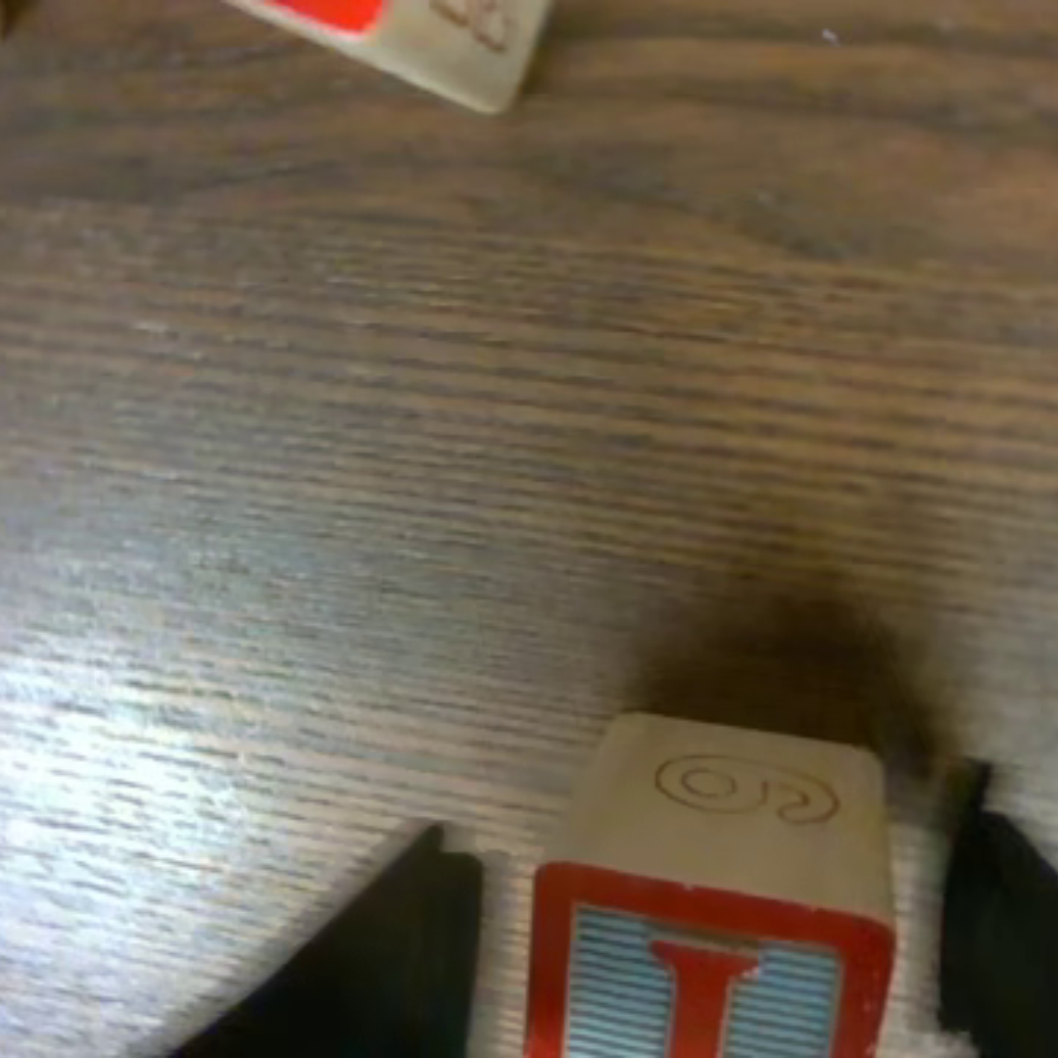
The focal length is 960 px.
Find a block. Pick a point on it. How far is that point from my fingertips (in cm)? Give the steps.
Where the fingertips would meet: pixel (653, 877), depth ≈ 9.5 cm
Block: pixel (712, 880), depth ≈ 7.6 cm
Ahead = object depth − fingertip depth = 7.6 − 9.5 = -1.9 cm
Right of the fingertips ≈ 0.5 cm
Down from the fingertips ≈ -0.7 cm
Distance = √(ahead² + right² + down²) = √((-1.9)² + 0.5² + (-0.7)²) = 2.1 cm
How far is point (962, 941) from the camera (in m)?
0.076
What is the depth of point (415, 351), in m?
0.102
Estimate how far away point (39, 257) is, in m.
0.106
